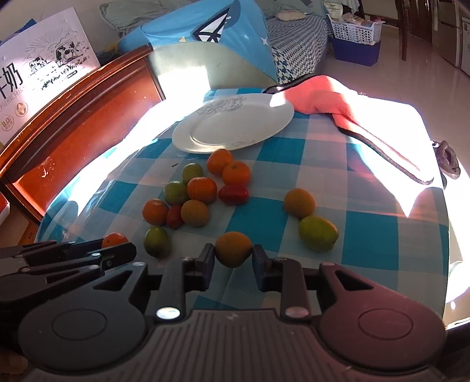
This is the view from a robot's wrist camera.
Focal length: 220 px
- Is the yellow-orange fruit located at (233, 248) or is the pink cloth located at (332, 103) the farther one from the camera?
- the pink cloth
- How wide must the gripper open to fit around the yellow-orange fruit located at (233, 248) (metres)?
- 0.023 metres
